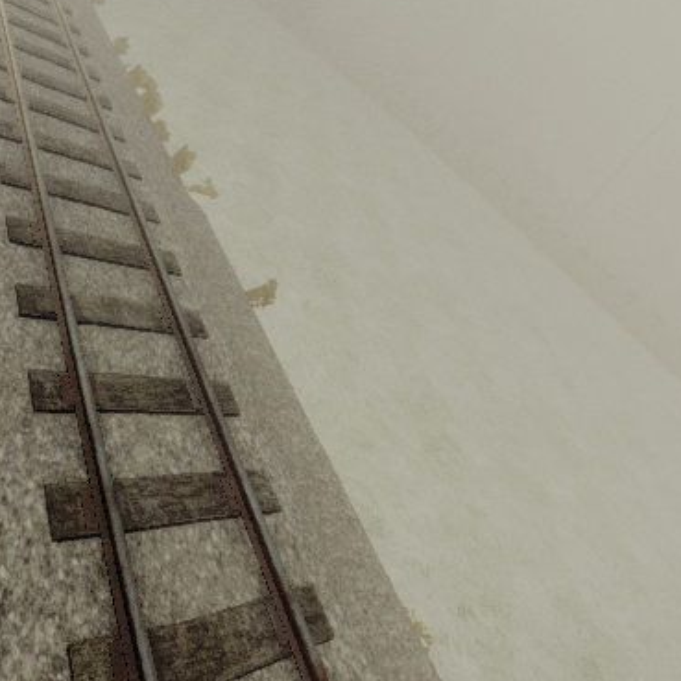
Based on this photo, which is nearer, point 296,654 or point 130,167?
point 296,654

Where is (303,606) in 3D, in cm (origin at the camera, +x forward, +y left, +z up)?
(635, 36, -262)

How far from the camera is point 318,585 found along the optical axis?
22.0 ft

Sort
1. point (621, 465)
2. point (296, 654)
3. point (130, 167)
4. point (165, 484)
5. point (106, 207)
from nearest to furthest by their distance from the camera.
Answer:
1. point (296, 654)
2. point (165, 484)
3. point (106, 207)
4. point (130, 167)
5. point (621, 465)

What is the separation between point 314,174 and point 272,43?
68.3ft

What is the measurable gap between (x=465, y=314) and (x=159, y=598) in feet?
51.8

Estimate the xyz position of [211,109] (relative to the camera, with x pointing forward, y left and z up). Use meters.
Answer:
(20.77, 4.70, 8.49)

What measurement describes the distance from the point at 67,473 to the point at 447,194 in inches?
1195

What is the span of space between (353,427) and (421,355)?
15.4ft

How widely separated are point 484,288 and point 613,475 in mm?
8882

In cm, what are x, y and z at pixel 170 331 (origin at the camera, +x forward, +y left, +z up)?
(822, 233, 18)

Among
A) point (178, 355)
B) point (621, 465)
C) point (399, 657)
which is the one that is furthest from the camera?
point (621, 465)

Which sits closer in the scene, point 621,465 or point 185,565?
point 185,565

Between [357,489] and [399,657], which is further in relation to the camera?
[357,489]

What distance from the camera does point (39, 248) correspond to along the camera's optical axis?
795 centimetres

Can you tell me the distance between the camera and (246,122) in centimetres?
2205

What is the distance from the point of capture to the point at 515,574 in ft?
36.0

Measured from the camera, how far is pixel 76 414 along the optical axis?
6.36 metres

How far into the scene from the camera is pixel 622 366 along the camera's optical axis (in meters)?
26.4

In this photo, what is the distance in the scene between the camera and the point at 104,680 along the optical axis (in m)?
4.85
